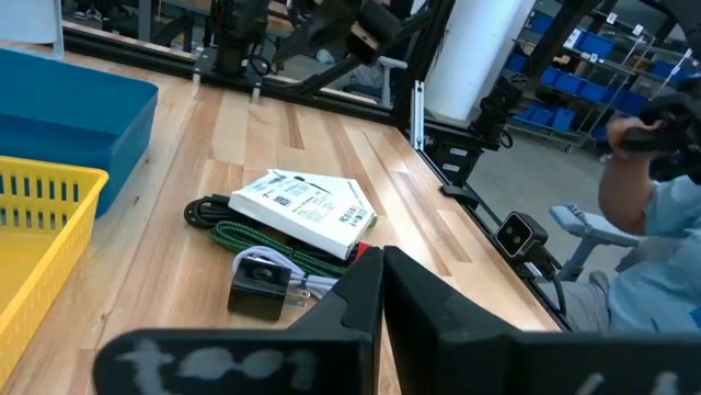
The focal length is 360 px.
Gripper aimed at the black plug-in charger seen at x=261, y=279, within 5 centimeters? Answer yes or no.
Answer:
No
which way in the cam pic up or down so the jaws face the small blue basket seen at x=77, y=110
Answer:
up
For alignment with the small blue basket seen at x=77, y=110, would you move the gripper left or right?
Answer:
left
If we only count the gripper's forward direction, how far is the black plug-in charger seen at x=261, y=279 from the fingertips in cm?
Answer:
12.2
